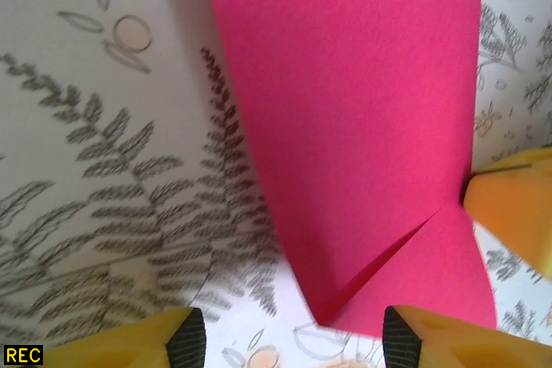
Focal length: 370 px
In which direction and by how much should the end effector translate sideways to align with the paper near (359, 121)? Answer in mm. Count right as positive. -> 20
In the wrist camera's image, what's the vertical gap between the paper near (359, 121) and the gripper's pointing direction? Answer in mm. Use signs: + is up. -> 41
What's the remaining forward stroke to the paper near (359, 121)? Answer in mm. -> 40
